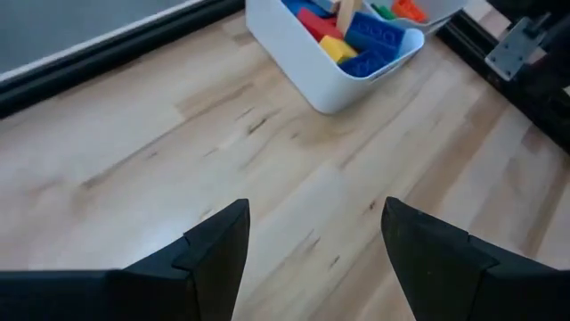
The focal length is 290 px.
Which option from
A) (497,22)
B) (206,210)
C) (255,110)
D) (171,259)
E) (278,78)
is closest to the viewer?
(171,259)

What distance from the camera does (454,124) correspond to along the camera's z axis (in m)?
0.409

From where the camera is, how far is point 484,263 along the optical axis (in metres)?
0.060

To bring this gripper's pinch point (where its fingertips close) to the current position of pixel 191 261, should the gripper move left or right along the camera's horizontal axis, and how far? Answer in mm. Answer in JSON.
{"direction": "left", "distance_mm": 31}

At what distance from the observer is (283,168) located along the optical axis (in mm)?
314

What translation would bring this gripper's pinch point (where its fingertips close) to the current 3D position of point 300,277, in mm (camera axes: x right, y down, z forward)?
(2, 90, 165)

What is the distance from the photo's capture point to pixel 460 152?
391 mm

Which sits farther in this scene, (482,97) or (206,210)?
(482,97)

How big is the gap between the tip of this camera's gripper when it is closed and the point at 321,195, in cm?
20.6

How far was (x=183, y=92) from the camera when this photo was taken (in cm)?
31.9

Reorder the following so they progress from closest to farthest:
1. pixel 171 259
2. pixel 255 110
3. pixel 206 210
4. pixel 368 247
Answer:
pixel 171 259 → pixel 206 210 → pixel 368 247 → pixel 255 110

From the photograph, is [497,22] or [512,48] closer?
[512,48]

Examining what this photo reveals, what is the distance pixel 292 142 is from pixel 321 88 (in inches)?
2.66

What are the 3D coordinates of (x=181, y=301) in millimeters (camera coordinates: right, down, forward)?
(-20, 26, 54)

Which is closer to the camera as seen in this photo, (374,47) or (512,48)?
(374,47)

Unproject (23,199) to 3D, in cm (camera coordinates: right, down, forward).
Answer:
(-22.4, 3.0, 24.2)

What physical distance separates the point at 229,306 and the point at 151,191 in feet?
0.720

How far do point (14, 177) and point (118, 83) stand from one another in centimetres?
12.6

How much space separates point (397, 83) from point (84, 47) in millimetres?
385

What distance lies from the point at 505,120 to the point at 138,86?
0.513m

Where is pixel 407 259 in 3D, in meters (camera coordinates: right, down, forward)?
(0.036, 0.029, 0.087)

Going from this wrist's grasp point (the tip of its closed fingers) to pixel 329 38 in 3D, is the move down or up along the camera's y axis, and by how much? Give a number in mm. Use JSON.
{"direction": "up", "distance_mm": 152}

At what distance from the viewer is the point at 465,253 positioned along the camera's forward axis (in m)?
0.065

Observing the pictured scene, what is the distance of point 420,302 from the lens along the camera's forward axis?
0.266ft

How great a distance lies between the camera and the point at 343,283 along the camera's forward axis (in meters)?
0.282

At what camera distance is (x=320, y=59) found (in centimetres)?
29.4

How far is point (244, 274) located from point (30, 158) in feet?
0.715
